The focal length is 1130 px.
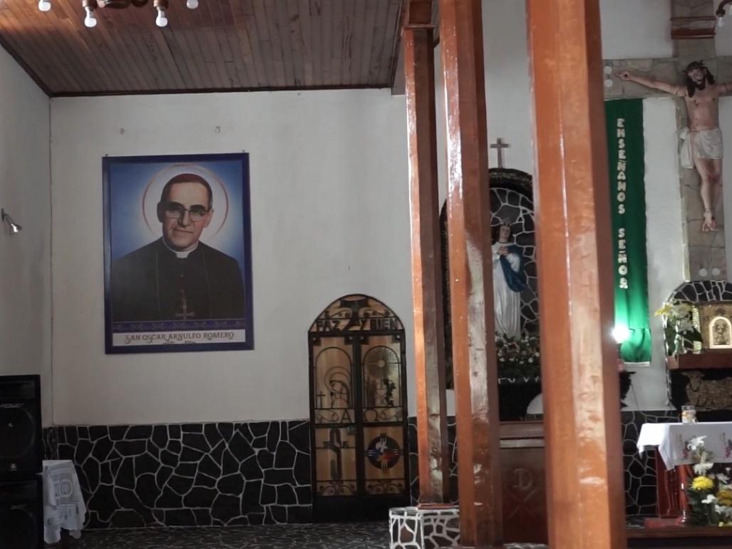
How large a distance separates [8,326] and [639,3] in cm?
749

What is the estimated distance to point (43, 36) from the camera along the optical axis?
35.8ft

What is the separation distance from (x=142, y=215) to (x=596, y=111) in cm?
996

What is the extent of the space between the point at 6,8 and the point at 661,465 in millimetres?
7289

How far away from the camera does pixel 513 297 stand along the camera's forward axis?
39.7 ft

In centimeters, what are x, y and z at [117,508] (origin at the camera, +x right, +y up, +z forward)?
(-271, -255, 1224)

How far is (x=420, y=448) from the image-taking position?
7853 millimetres

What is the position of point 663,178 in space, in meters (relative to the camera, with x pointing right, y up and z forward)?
(3.18, 1.03, 12.22)

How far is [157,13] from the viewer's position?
10394 millimetres

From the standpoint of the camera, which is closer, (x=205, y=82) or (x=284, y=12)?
(x=284, y=12)

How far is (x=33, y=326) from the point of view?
11926 mm

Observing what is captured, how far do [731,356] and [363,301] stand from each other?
3.89m

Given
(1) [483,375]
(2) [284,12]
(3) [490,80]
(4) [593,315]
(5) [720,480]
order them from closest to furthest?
1. (4) [593,315]
2. (1) [483,375]
3. (5) [720,480]
4. (2) [284,12]
5. (3) [490,80]

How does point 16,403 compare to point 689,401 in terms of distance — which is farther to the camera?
point 689,401

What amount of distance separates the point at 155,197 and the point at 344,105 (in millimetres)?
2396

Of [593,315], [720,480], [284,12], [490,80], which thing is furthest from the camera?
[490,80]

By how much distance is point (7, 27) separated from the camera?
10.6m

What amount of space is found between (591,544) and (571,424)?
1.08 feet

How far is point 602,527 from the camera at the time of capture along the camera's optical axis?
3.04m

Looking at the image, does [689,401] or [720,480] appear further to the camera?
[689,401]

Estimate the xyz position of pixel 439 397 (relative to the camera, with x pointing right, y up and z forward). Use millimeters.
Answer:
(505, -847, 7811)

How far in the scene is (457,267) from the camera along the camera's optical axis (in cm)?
604

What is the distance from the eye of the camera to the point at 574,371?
10.4ft
